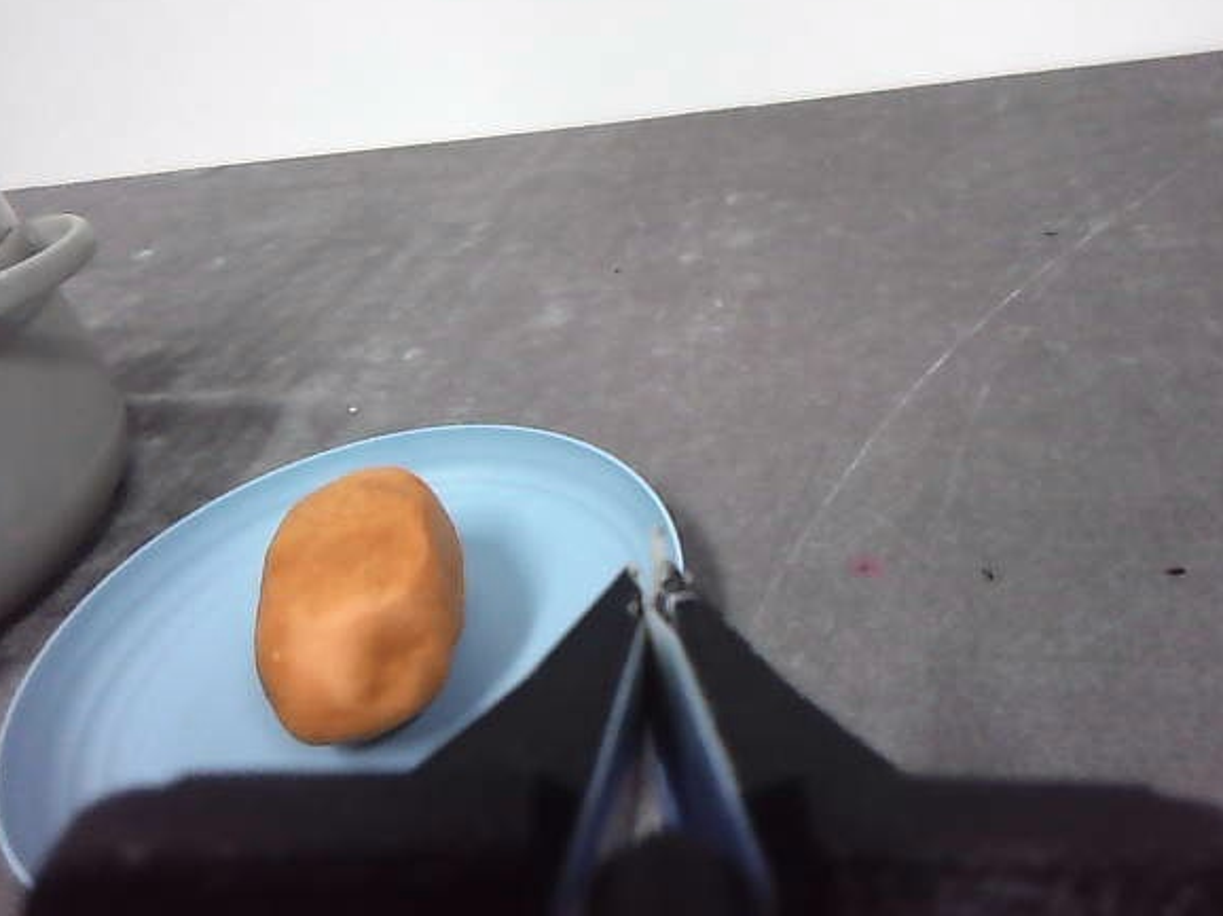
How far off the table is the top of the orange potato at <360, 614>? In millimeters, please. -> 60
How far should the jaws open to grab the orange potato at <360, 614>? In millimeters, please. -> 53
